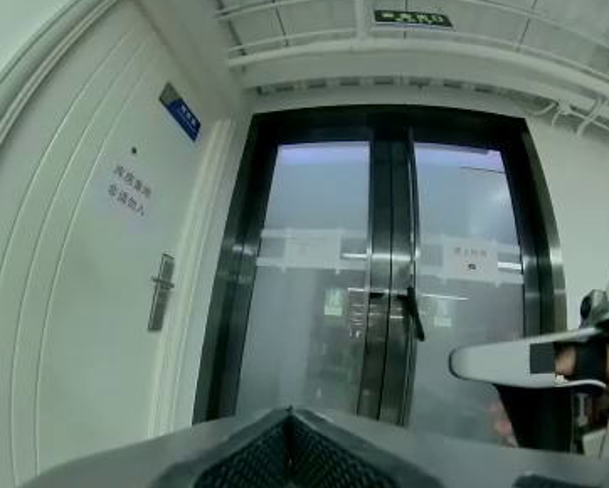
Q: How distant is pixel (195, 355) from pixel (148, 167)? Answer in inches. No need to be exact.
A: ~36 in
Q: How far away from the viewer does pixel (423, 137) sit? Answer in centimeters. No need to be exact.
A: ~160 cm
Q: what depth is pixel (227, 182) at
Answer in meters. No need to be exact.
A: ~1.49 m
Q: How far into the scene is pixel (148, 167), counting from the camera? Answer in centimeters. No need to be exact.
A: ~91 cm
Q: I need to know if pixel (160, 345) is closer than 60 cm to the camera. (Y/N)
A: N
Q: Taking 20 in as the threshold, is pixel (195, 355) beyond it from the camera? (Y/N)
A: Y
